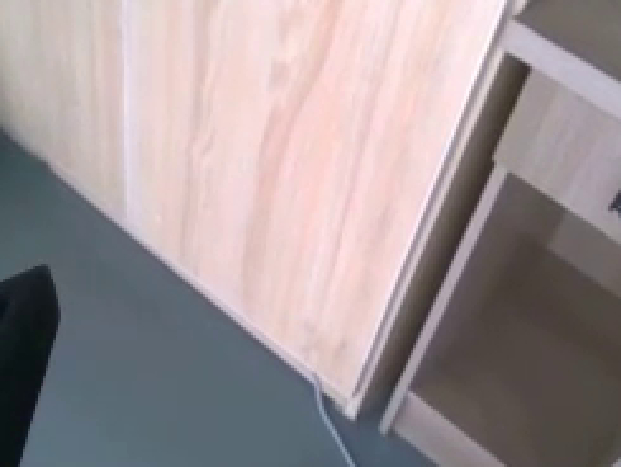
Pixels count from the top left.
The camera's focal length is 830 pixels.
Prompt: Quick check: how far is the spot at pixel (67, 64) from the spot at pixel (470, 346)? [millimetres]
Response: 673 mm

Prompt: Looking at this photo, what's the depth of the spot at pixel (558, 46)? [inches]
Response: 27.5 in

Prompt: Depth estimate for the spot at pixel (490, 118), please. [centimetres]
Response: 80.3 cm

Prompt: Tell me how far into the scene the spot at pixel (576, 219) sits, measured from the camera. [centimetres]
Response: 126.0 cm

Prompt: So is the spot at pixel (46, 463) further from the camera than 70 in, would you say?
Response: No

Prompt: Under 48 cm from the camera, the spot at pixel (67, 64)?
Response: No

